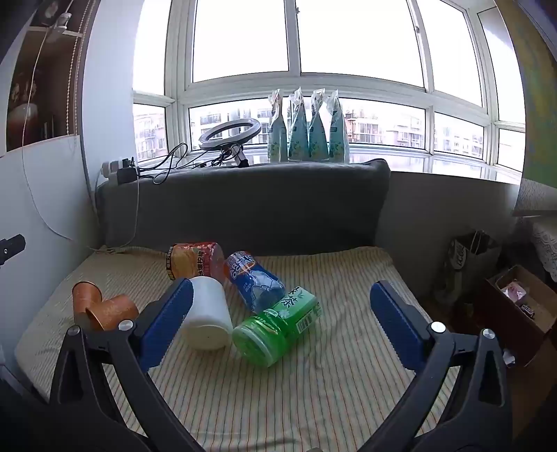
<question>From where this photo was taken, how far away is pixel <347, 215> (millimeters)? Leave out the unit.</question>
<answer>502</answer>
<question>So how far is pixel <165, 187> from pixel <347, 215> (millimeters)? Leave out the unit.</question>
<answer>460</answer>
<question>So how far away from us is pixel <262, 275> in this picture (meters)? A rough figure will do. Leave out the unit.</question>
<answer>0.33</answer>
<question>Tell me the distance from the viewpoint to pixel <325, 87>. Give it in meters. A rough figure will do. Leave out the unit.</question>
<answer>1.05</answer>
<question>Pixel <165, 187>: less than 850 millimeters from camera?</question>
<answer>Yes</answer>
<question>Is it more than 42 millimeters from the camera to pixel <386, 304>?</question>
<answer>Yes</answer>
